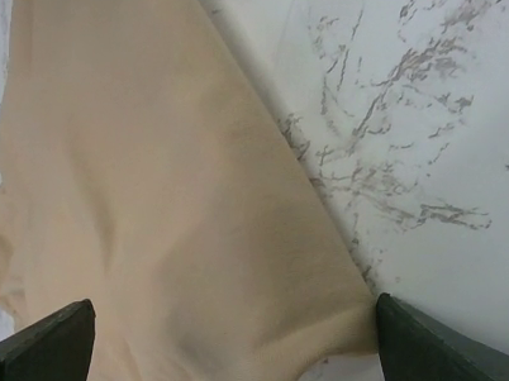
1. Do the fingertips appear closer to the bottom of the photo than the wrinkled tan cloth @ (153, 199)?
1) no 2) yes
2
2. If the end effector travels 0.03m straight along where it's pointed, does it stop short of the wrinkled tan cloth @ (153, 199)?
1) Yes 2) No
1
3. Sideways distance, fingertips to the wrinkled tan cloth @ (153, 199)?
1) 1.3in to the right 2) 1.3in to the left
2
